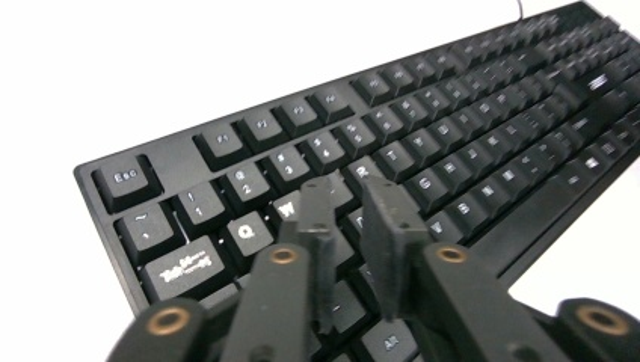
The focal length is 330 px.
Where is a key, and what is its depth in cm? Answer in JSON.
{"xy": [187, 273], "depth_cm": 10.7}
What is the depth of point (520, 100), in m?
0.197
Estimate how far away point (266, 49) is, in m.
0.201
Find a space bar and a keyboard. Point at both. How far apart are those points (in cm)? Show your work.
Space bar: pixel (498, 248), depth ≈ 14.3 cm
Keyboard: pixel (492, 121), depth ≈ 18.3 cm
Gap across the image ≈ 6.6 cm
Depth gap = 18.3 - 14.3 = 4.0 cm
Total distance = sqrt(gap across the image^2 + depth gap^2) = sqrt(6.6^2 + 4.0^2) = 7.7 cm
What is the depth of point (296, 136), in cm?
14.7
